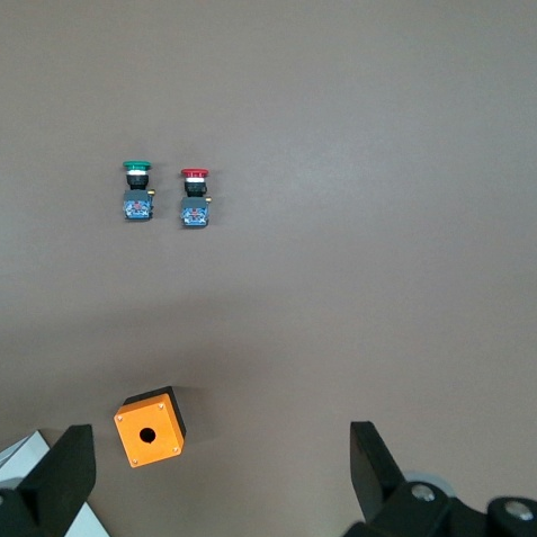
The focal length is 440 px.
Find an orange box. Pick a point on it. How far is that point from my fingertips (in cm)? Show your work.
Where the fingertips would meet: at (222, 430), depth ≈ 16.4 cm
Orange box: at (150, 424), depth ≈ 59.1 cm
Forward = object depth - fingertip depth = 59.1 - 16.4 = 42.7 cm
Right of the fingertips ≈ -12.7 cm
Down from the fingertips ≈ 14.8 cm
Straight-line distance = √(forward² + right² + down²) = √(42.7² + (-12.7)² + 14.8²) = 46.9 cm
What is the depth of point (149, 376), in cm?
64.9
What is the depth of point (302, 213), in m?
0.63
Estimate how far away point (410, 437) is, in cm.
66.6
